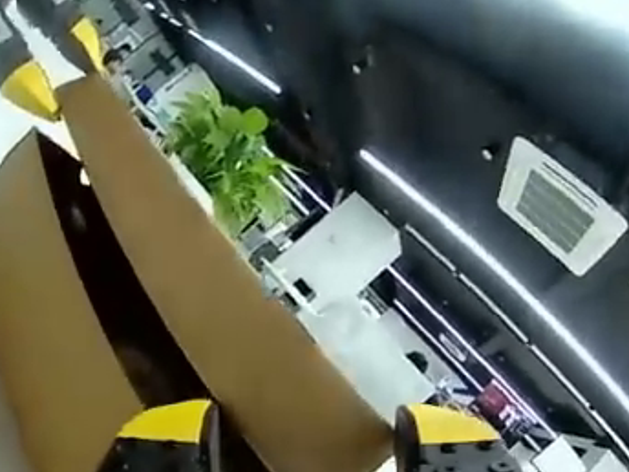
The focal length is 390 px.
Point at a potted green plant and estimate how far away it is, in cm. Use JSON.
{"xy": [214, 136], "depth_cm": 77.1}
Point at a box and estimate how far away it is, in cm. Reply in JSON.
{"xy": [95, 346], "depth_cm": 14.7}
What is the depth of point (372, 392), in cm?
111.0
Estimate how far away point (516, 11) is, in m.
1.66
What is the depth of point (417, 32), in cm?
247.2
